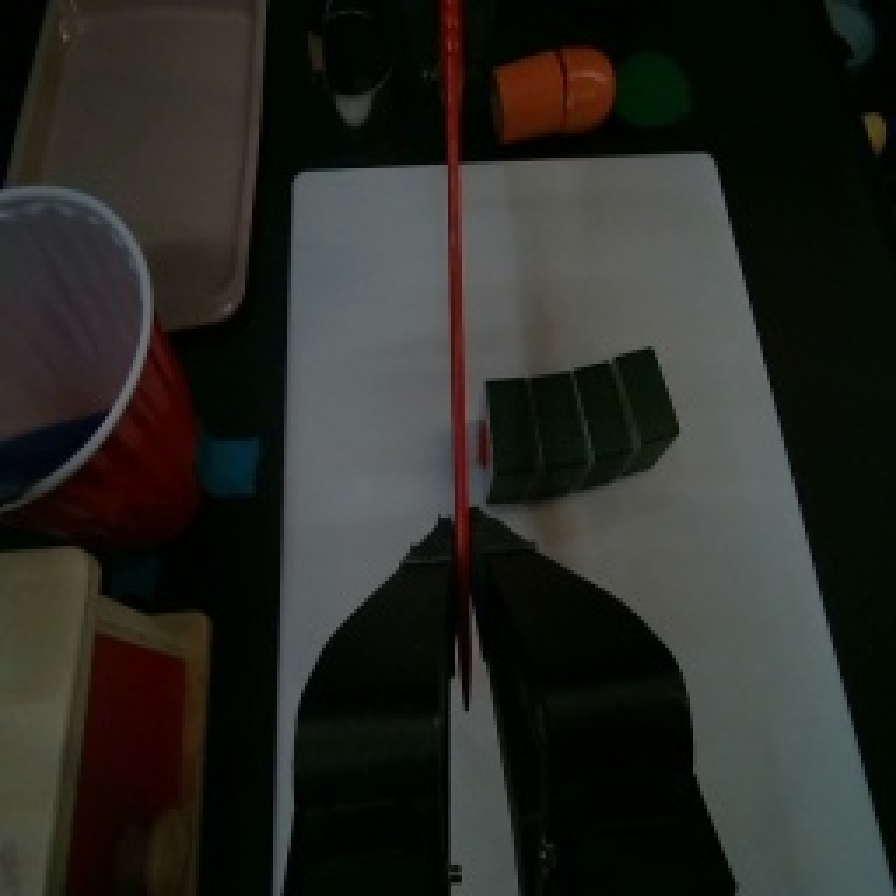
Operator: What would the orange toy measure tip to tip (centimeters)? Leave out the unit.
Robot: 7.3
